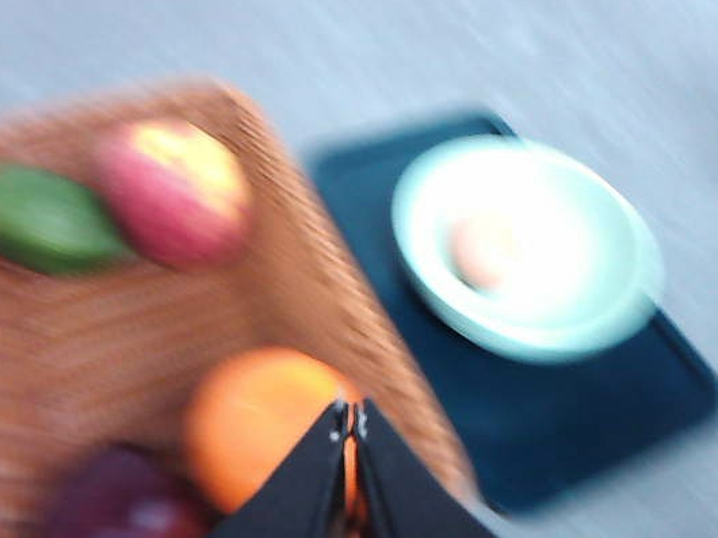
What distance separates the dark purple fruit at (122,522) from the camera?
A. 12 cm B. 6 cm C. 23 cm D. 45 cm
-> C
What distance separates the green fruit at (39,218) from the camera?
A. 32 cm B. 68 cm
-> A
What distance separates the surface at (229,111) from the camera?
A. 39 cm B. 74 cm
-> A
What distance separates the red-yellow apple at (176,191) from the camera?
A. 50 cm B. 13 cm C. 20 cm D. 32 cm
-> D
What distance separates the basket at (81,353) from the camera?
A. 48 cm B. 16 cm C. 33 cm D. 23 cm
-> C
